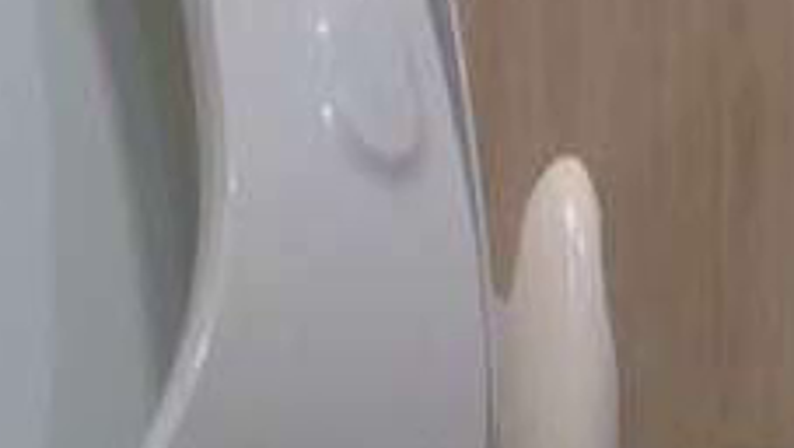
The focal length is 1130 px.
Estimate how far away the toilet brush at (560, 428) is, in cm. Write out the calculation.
Physical span ≈ 2.1 cm
Edge pixels: (499, 430), (618, 427)
Span in pixels = √((618 − 499)² + (430 − 427)²) = 119 px
Distance = focal length × physical span ÷ span in pixels = 1130 × 2.1 ÷ 119 = 19.9 cm
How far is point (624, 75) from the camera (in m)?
0.71
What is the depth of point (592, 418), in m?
0.20
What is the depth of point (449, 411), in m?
0.30
